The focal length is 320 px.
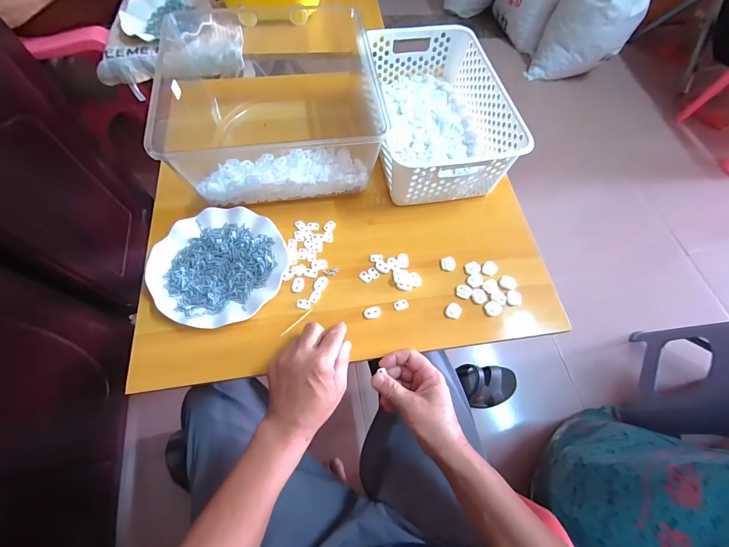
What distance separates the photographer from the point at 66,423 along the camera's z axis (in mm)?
618

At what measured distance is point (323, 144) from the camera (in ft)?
1.932

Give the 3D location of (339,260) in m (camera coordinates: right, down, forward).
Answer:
(-0.037, -0.019, 0.491)

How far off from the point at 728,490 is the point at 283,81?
847mm

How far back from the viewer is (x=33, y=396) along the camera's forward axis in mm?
562

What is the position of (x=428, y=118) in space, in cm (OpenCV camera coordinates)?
(11.0, -26.7, 55.9)

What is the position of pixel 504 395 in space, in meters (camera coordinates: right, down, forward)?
(0.374, 0.325, 0.866)

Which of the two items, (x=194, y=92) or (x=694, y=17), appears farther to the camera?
(x=694, y=17)

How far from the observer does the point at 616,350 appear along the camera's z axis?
1004mm

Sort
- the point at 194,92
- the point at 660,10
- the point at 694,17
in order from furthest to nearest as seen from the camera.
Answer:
the point at 660,10 > the point at 694,17 > the point at 194,92

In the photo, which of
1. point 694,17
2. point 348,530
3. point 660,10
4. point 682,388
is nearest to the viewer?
point 348,530

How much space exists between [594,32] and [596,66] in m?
0.170

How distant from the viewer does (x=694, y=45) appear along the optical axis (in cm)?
136.0

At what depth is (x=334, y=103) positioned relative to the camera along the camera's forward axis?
2.038 feet

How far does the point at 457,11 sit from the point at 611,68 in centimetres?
77.5

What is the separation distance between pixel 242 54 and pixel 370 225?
50.9 cm

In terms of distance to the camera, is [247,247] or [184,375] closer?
[184,375]

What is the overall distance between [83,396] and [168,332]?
0.420m

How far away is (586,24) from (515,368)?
54.42 inches

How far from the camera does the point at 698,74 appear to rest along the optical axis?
1.353m

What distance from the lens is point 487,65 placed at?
0.529 metres

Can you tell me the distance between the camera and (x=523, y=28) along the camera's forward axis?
1.469 meters
